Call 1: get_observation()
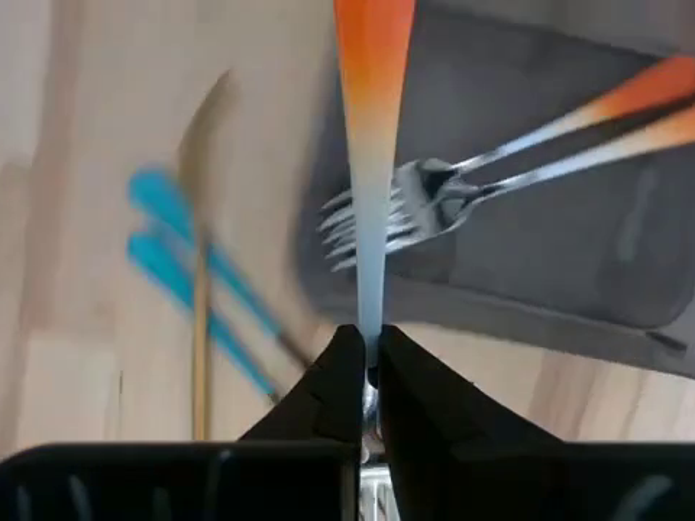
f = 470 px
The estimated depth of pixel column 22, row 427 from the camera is 224mm.
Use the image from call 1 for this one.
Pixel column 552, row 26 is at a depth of 210mm.
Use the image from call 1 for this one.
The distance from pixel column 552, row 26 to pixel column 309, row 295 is 162mm.
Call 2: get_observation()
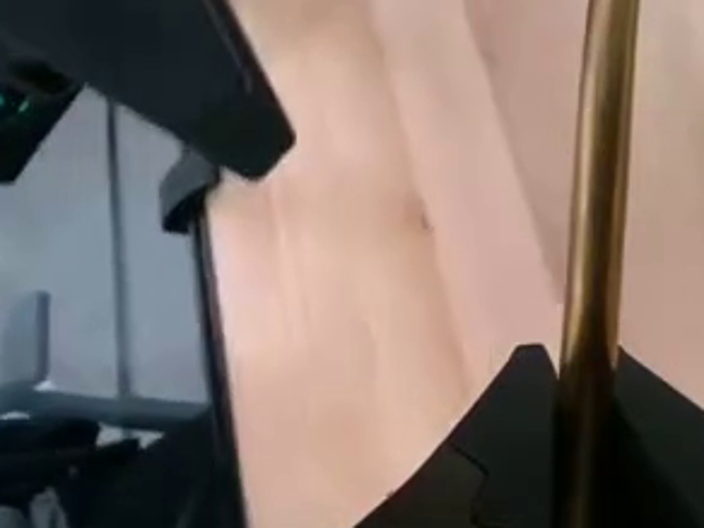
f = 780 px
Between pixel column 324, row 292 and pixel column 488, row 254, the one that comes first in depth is pixel column 488, row 254.
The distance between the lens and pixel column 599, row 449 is 88mm.
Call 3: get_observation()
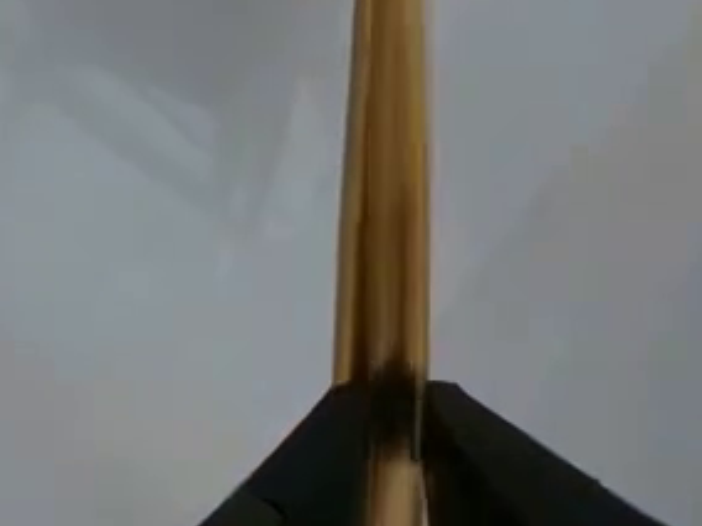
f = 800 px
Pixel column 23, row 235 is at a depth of 150mm.
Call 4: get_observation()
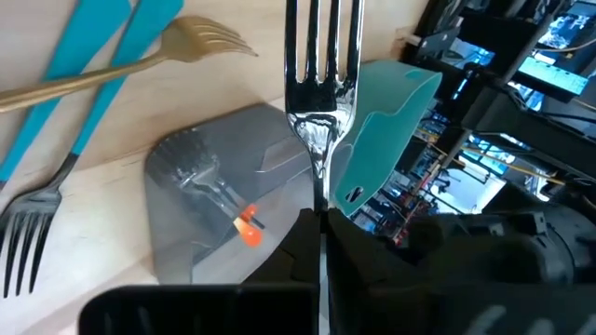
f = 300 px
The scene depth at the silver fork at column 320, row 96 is 103mm.
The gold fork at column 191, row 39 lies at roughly 162mm from the camera.
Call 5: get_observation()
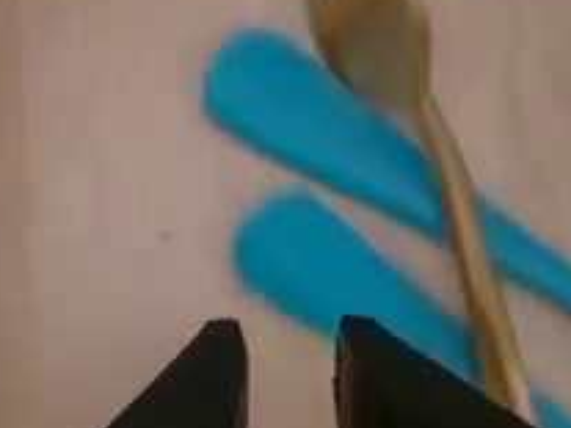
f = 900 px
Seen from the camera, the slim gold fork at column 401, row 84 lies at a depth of 151mm.
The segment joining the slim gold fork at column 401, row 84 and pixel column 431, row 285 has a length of 34mm.
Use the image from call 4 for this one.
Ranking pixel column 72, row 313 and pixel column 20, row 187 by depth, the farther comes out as pixel column 72, row 313.
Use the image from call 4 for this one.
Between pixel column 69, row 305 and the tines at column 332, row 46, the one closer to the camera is the tines at column 332, row 46.
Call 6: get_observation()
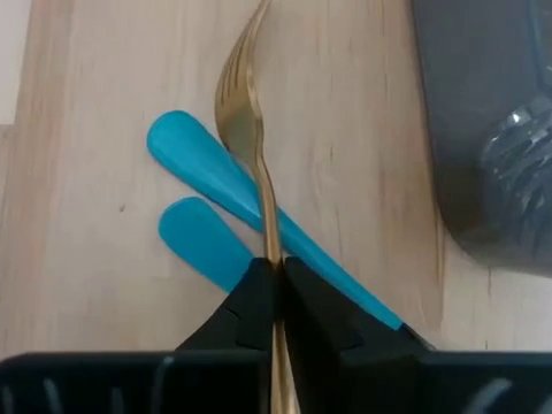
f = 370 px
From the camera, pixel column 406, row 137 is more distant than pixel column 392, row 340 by 66mm.
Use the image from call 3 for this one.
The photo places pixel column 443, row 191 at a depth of 171mm.
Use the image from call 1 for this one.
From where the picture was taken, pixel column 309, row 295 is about 222mm away.
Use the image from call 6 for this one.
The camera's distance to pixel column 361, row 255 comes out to 122mm.
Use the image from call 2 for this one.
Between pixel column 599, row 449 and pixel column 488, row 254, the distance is 193mm.
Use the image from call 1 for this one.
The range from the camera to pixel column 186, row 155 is 212mm.
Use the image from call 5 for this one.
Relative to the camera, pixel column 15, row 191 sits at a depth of 145mm.
